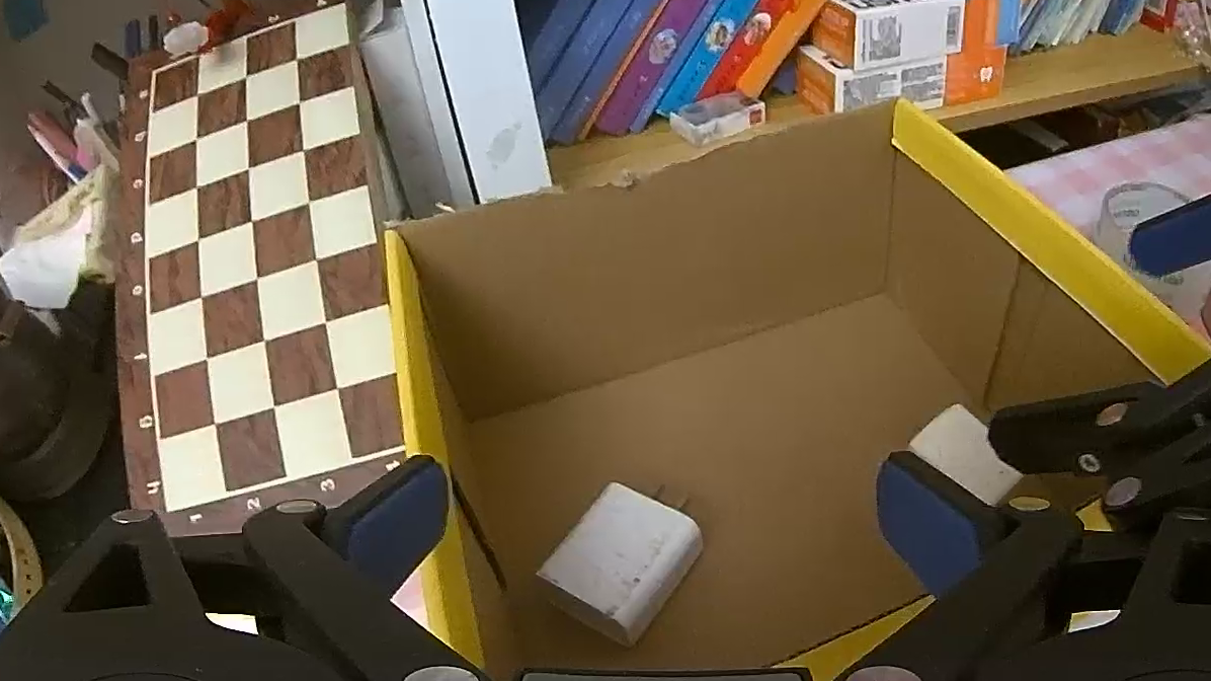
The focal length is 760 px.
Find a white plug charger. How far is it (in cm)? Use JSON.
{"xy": [619, 562], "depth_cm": 26.2}
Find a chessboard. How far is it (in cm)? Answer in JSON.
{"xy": [257, 249], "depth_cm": 31.5}
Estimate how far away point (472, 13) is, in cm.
32.5
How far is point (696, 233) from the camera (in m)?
0.337
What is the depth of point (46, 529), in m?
0.251
